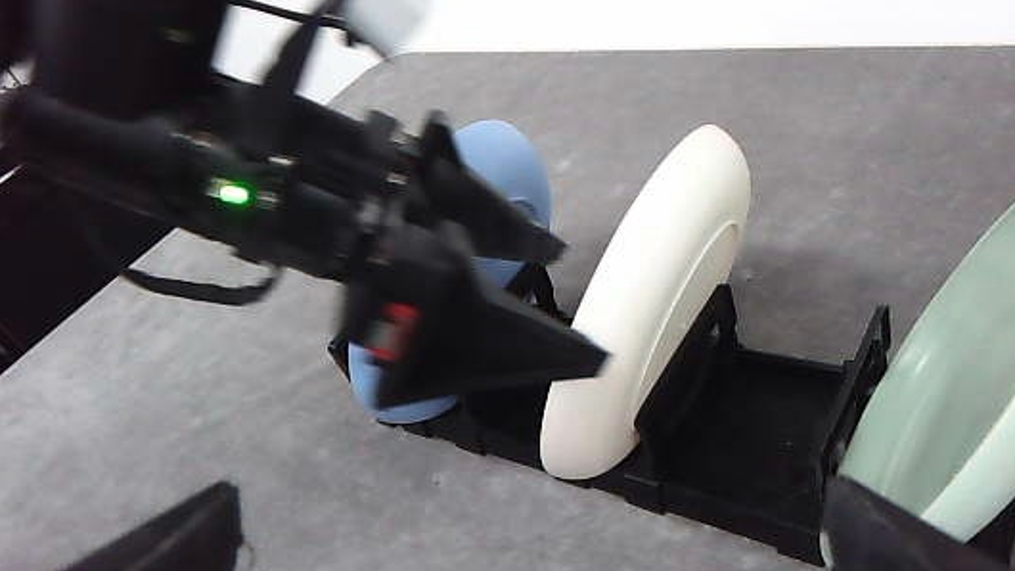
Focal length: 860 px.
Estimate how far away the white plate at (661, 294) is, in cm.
40.4
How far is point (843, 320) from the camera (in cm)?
53.7
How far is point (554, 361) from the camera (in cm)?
32.5
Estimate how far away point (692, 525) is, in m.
0.468
